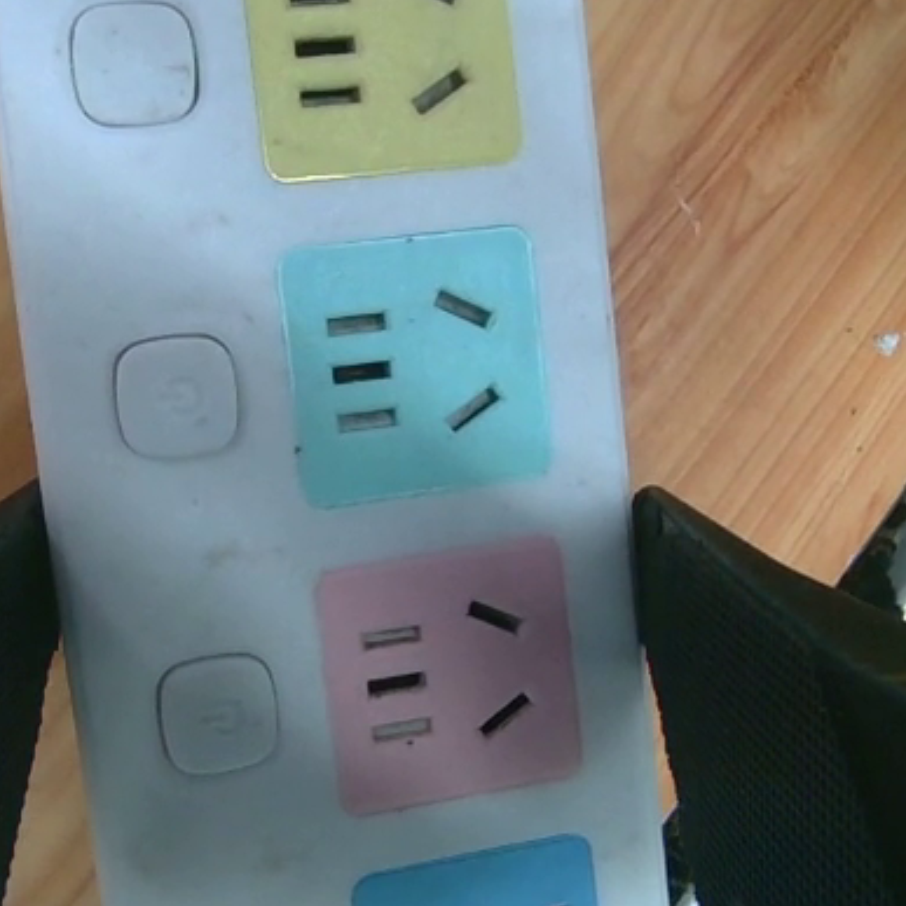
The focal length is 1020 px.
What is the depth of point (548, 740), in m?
0.134
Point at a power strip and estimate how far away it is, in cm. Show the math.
Pixel: (284, 10)
Endpoints: (30, 393), (613, 335)
Size in the image = sqrt((613 - 30)^2 + (393 - 335)^2) = 586 px
Physical size: about 7.5 cm
Depth = focal length * physical size / size in the image = 1020 * 7.5 / 586 = 13.1 cm
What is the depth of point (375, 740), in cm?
13.1
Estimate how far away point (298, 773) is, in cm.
13.0
